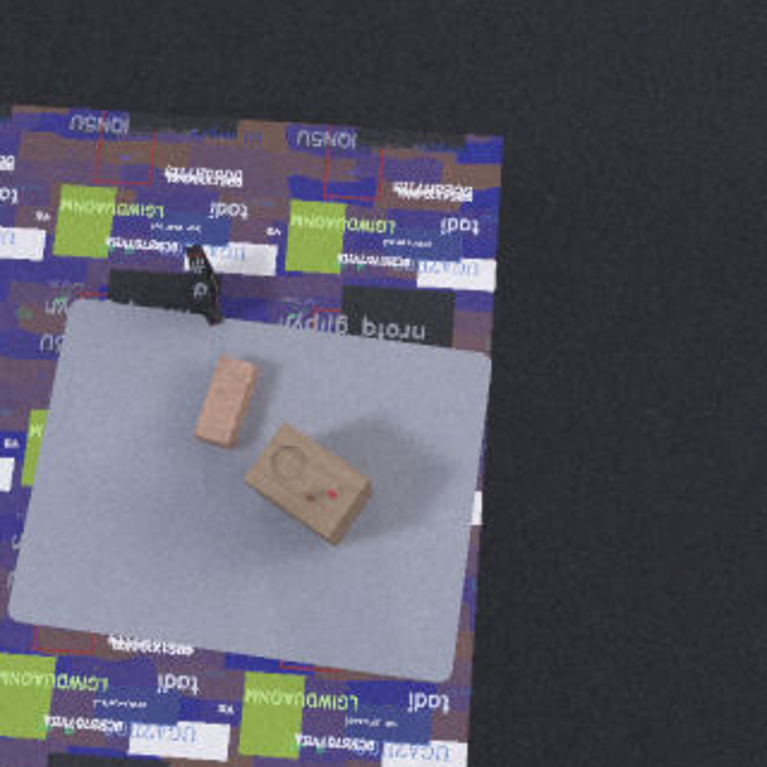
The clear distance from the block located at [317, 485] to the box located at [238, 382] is 3 cm.
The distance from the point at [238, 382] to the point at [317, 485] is 12 cm.
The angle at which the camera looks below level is 76°.
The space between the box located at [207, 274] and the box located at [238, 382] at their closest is 3 cm.
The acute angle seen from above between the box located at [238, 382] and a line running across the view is 73°.
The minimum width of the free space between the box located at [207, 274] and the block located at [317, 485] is 11 cm.
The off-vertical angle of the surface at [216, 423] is 90°.
